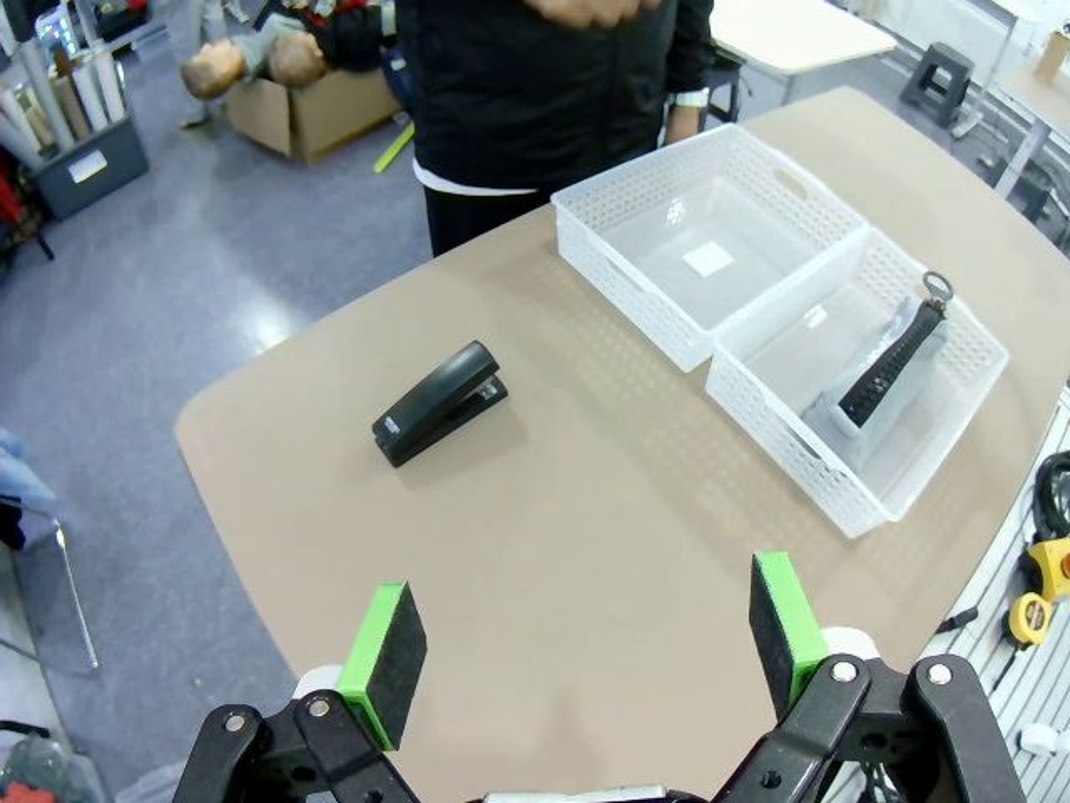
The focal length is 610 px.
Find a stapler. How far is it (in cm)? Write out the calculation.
Location: (438, 404)
Endpoints: (376, 444), (497, 363)
Size in the image = √((497 − 376)² + (444 − 363)²) = 146 px
Physical size ≈ 11.6 cm
Depth = focal length × physical size ÷ size in the image = 610 × 11.6 ÷ 146 = 48.5 cm
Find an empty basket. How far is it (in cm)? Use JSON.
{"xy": [619, 285], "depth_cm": 55.7}
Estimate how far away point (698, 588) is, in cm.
45.2
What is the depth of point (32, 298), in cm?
175.3
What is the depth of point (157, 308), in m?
1.736
